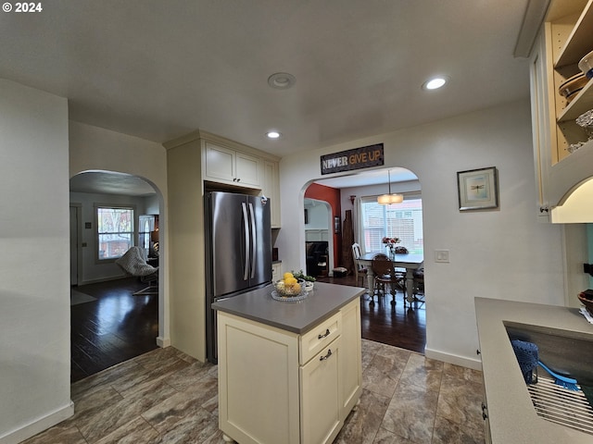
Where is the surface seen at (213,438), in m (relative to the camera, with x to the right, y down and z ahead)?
(-0.55, 1.44, 1.65)

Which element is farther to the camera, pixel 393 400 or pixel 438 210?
pixel 438 210

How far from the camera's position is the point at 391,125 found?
2.60 meters

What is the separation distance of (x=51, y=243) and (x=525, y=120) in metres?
3.90

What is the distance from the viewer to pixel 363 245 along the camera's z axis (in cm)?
695

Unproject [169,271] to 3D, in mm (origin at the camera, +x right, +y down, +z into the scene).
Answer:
(-1536, 598, 2996)

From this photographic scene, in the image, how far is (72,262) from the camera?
21.2 ft

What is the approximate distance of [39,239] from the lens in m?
1.79

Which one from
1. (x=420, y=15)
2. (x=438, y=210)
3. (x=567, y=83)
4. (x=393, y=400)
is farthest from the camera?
(x=438, y=210)

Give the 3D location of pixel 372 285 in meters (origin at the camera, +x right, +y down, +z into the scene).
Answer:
(1.42, 1.19, 4.67)

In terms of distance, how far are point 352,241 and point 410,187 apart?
207 centimetres

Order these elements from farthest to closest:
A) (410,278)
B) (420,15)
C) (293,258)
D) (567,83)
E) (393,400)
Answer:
(410,278)
(293,258)
(393,400)
(420,15)
(567,83)

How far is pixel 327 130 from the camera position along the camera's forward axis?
270 centimetres

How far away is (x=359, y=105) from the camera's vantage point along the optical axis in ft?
7.07

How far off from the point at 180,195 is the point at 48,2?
191 cm

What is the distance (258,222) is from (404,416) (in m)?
2.27

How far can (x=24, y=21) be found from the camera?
3.97ft

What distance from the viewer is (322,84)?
1.81 m

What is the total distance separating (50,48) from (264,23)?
1.22 metres

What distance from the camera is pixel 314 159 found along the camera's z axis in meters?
3.34

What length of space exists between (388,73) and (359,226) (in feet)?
18.0

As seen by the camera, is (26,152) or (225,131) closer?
(26,152)

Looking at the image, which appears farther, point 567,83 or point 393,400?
point 393,400
